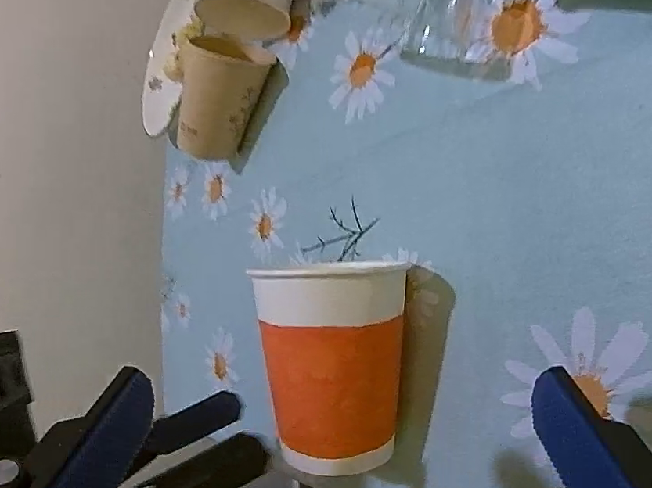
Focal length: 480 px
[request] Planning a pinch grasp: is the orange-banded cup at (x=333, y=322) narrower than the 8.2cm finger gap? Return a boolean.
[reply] True
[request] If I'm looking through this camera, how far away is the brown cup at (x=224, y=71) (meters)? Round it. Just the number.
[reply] 0.32
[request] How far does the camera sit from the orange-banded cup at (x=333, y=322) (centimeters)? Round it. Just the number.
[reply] 18
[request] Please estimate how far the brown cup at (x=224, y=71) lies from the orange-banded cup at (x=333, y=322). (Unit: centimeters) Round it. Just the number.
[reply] 22
